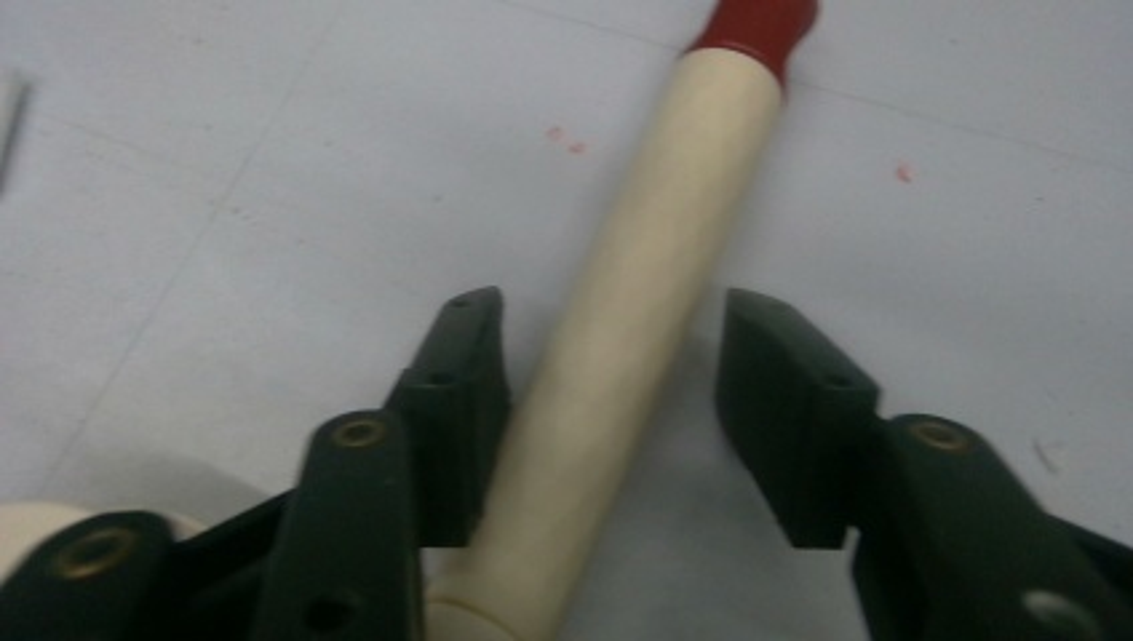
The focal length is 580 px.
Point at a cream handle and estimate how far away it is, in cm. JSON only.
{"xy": [629, 348], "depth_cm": 8.9}
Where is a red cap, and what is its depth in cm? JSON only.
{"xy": [757, 25], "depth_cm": 11.7}
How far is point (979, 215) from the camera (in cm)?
12.7
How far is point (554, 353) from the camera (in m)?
0.090
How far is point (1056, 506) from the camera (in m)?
0.107
